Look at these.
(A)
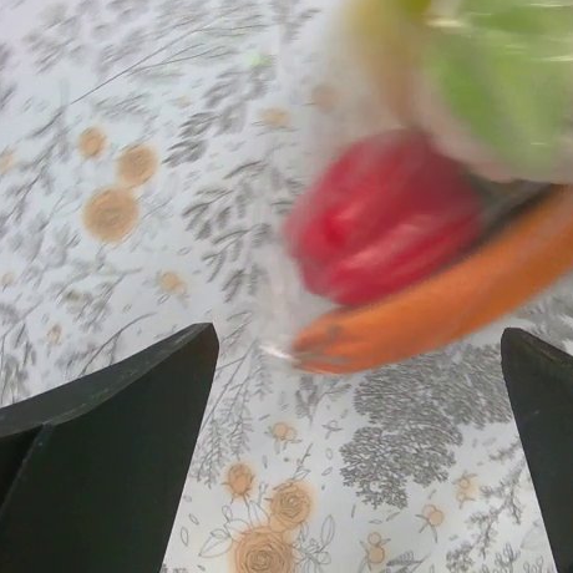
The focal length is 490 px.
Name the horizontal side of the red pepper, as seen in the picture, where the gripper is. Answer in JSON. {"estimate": "left"}
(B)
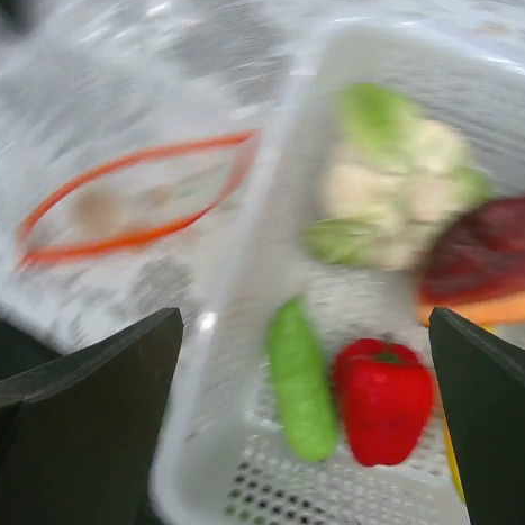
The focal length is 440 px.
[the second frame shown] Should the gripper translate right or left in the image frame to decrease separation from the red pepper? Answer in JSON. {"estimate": "right"}
